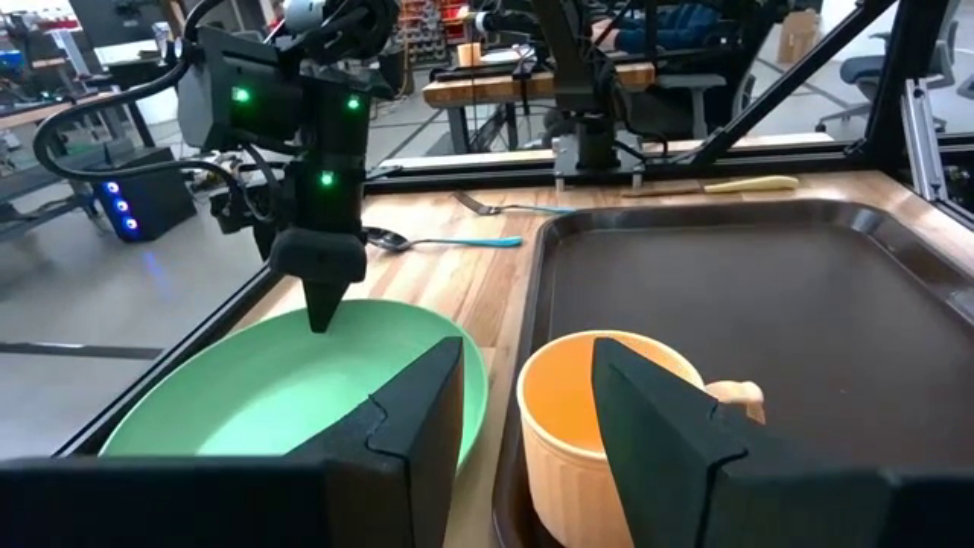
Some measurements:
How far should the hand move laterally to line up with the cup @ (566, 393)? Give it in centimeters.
right 3.1
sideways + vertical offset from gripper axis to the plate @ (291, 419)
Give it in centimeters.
left 16.0 / down 17.0
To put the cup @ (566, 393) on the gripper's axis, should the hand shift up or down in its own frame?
down
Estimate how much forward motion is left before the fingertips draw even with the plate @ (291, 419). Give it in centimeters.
21.4
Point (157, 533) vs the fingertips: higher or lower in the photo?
lower
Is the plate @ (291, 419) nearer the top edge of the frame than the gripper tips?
no
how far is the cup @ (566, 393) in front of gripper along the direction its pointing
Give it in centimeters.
13.5
